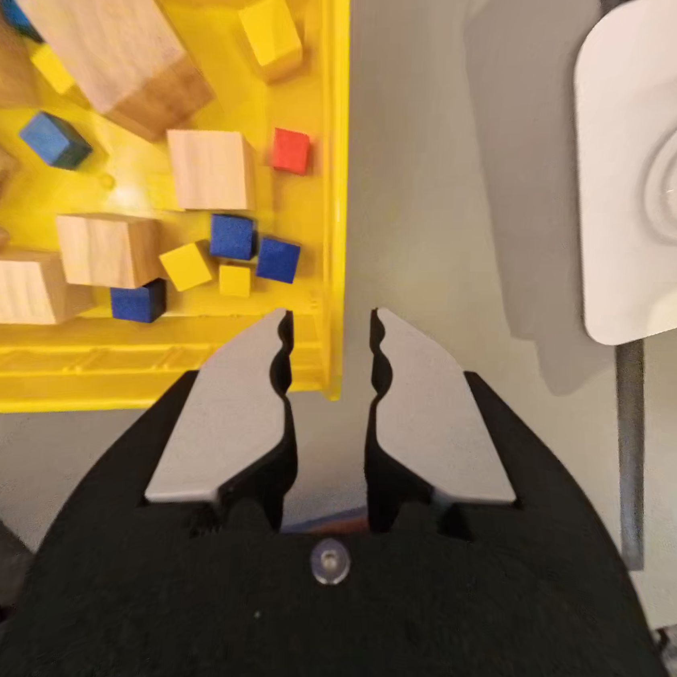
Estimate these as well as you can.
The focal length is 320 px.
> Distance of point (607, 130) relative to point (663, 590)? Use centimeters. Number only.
52.6
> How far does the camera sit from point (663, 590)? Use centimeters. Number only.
39.9
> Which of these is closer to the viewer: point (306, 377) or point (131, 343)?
point (306, 377)
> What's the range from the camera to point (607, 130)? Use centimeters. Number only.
21.7
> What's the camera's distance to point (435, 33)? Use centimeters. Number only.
19.6
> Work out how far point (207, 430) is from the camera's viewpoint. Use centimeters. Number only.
7.4
